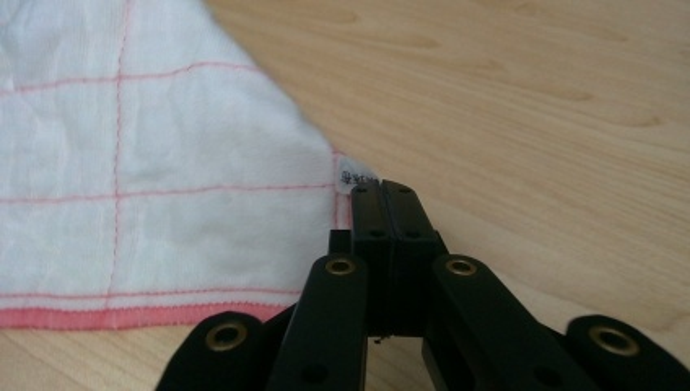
- How far is the spot at pixel 384,292 from where the picture was taken in millimeters?
- 80 millimeters
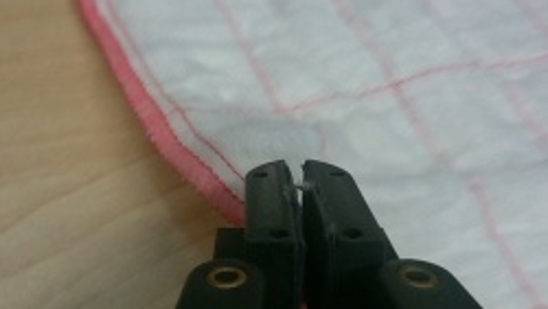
- How far is the cloth near 465,66 from where the picture was taken in millimeters?
- 192 millimeters
